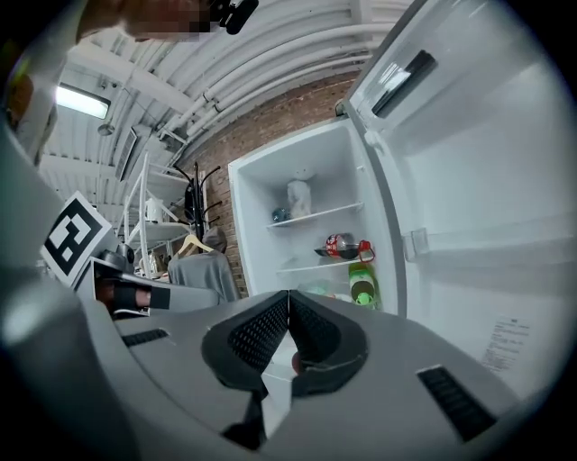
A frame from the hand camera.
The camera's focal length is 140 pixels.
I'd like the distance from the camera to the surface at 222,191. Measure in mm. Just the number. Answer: 1259
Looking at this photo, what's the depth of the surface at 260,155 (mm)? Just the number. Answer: 435
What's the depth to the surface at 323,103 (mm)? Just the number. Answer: 899
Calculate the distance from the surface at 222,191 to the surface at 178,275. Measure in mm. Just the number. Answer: 893
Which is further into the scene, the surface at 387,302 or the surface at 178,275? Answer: surface at 178,275
